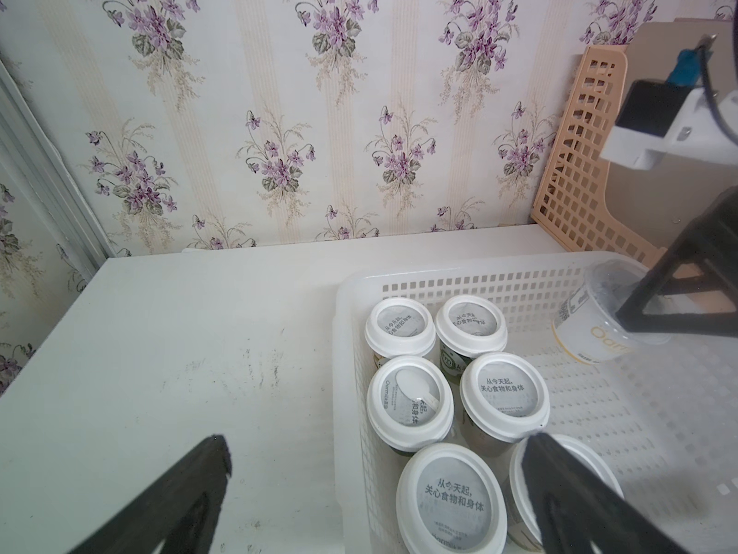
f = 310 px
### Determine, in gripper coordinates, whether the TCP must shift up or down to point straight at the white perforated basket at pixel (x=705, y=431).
Move the gripper down.

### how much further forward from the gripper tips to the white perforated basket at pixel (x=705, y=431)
12.7 cm ahead.

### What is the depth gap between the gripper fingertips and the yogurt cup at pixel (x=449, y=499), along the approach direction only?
Roughly 5.8 cm.

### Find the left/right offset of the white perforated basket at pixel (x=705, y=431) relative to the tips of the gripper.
It's 29.7 cm right.

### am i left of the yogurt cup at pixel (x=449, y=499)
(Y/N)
Y

